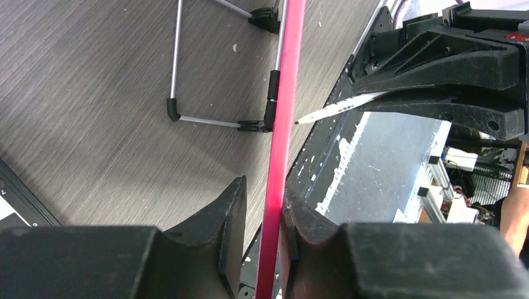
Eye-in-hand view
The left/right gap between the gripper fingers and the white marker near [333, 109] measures 2.6 in right.
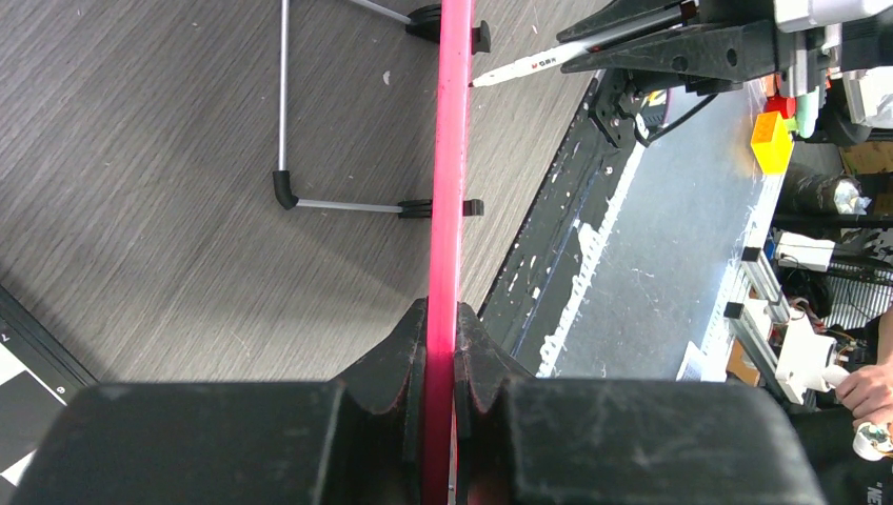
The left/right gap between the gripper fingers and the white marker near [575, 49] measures 3.0 in right.
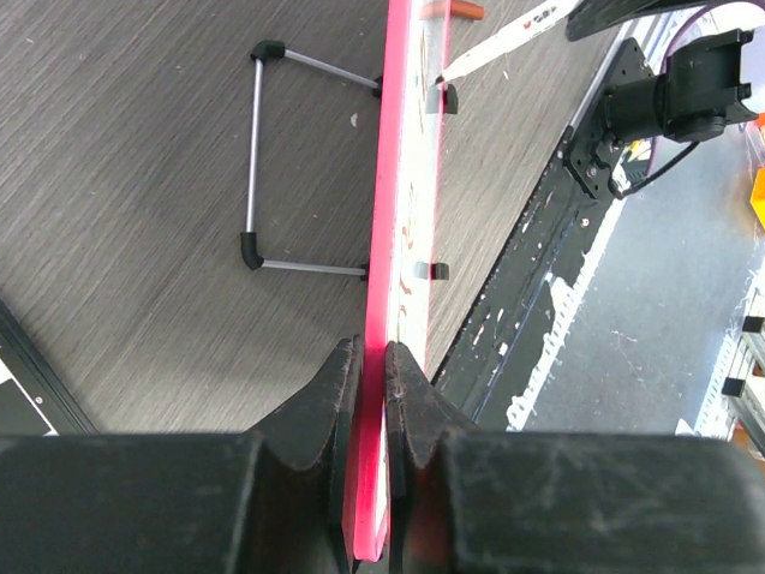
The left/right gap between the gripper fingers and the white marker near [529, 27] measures 2.6 in right.
